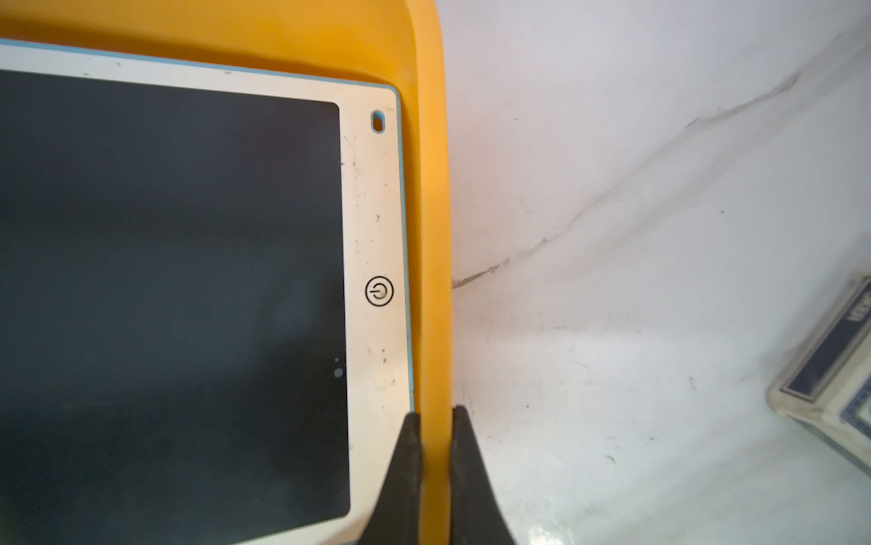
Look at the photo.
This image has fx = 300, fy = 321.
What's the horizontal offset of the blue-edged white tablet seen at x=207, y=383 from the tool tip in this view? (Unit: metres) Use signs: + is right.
-0.081
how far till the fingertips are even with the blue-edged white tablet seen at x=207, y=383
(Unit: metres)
0.018
